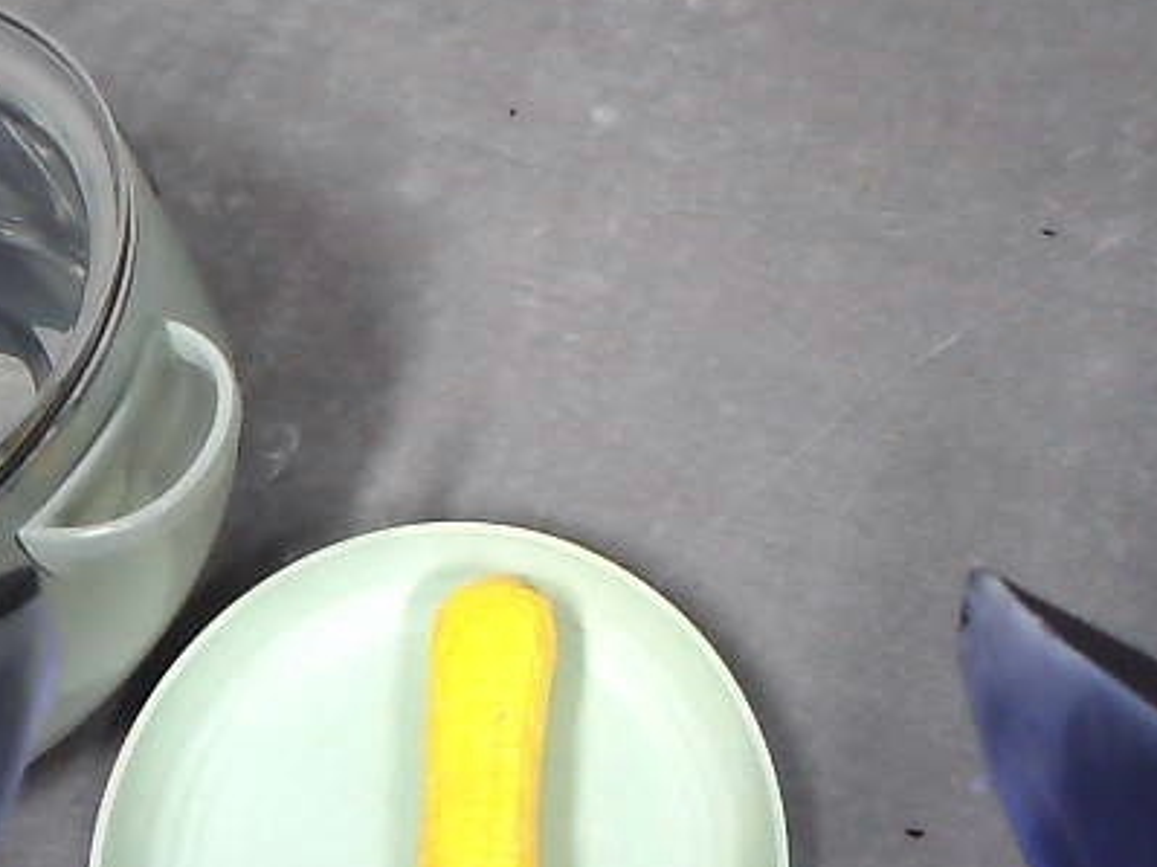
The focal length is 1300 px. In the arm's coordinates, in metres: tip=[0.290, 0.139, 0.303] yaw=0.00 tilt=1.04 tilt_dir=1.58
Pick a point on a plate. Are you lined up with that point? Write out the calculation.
Plate: at (259, 822)
Where the gripper would land if it went straight down: below the picture
Gap right in the picture: about -0.080 m
Gap up in the picture: about 0.070 m
Picture right, in the arm's axes = (cos(yaw), sin(yaw)) = (cos(0.00), sin(0.00)) = (1.000, 0.000)
Picture up, in the arm's axes = (-sin(yaw), cos(yaw)) = (0.000, 1.000)
Move = gap right * picture right + gap up * picture up = -0.080 * (1.000, 0.000) + 0.070 * (0.000, 1.000) = (-0.080, 0.070) m
New position = tip + move = (0.290, 0.139) + (-0.080, 0.070) = (0.210, 0.209) m
Length of the move = sqrt((-0.080)^2 + 0.070^2) = 0.106 m
Lined up (within 0.02 m)? 0.106 >= 0.02, so no
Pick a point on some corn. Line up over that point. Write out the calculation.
Corn: at (488, 761)
Where the gripper would land if it went straight down: below the picture
Gap right in the picture: about -0.009 m
Gap up in the picture: about 0.075 m
Picture right, in the arm's axes = (cos(yaw), sin(yaw)) = (cos(0.00), sin(0.00)) = (1.000, 0.000)
Picture up, in the arm's axes = (-sin(yaw), cos(yaw)) = (0.000, 1.000)
Move = gap right * picture right + gap up * picture up = -0.009 * (1.000, 0.000) + 0.075 * (0.000, 1.000) = (-0.009, 0.075) m
New position = tip + move = (0.290, 0.139) + (-0.009, 0.075) = (0.281, 0.214) m
Length of the move = sqrt((-0.009)^2 + 0.075^2) = 0.076 m
Lined up already (within 0.02 m)? 0.076 >= 0.02, so no
